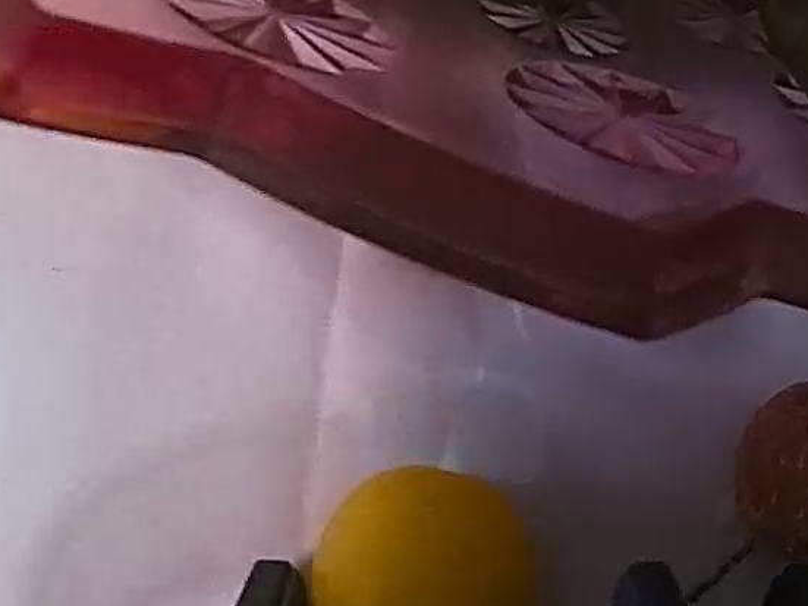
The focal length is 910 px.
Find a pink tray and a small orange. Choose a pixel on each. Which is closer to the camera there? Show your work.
Pink tray: pixel (308, 131), depth: about 6.8 cm
Small orange: pixel (421, 596), depth: about 11.1 cm
Comparison: 6.8 < 11.1
Closer: pink tray
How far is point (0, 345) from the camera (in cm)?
12.2
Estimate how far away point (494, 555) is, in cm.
11.6
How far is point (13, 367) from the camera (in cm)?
12.2
